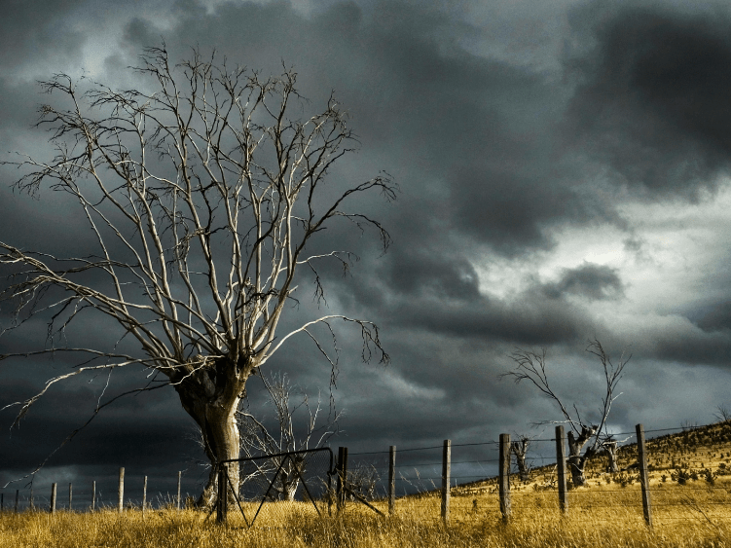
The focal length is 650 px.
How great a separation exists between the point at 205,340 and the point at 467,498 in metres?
11.6

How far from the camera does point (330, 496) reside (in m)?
12.1

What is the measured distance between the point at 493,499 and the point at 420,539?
13.3 m

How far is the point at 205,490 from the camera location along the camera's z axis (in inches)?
685

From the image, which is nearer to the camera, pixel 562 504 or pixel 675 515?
pixel 562 504

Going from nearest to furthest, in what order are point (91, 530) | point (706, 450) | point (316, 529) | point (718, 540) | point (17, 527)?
point (718, 540) → point (316, 529) → point (91, 530) → point (17, 527) → point (706, 450)

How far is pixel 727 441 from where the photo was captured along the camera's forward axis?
151ft

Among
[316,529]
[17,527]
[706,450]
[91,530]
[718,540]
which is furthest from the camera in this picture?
[706,450]

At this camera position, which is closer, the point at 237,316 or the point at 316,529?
the point at 316,529

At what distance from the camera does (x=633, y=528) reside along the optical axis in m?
9.17

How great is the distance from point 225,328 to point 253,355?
1.18 metres

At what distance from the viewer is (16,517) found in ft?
63.4

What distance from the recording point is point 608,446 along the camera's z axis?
3236 centimetres

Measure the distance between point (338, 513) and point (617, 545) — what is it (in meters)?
5.18

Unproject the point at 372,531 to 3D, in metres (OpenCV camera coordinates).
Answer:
(0.10, 3.94, 9.94)

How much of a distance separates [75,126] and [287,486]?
1602cm

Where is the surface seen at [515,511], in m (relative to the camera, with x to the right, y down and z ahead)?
(2.98, 4.73, 12.90)

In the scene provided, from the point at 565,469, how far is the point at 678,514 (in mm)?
5095

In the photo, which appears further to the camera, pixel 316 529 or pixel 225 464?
pixel 225 464

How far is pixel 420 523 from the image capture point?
10.7 meters

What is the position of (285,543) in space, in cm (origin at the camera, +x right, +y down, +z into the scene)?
(-121, 409, 990)

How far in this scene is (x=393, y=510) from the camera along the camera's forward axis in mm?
12398

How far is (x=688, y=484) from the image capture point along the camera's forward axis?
2371 cm
